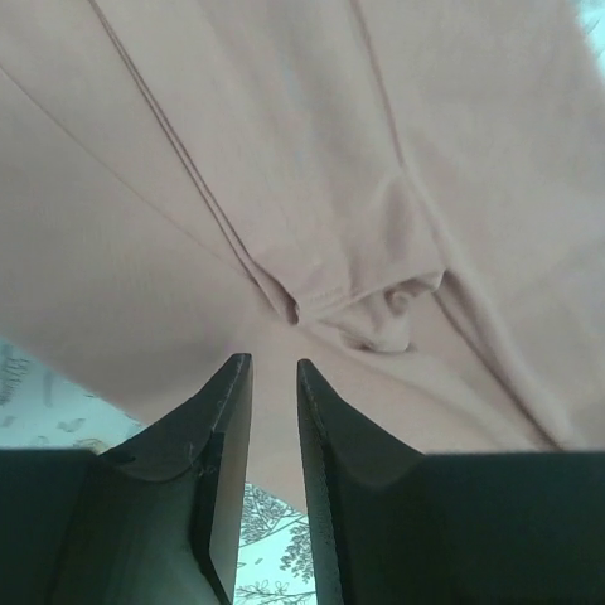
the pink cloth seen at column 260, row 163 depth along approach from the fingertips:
71 mm
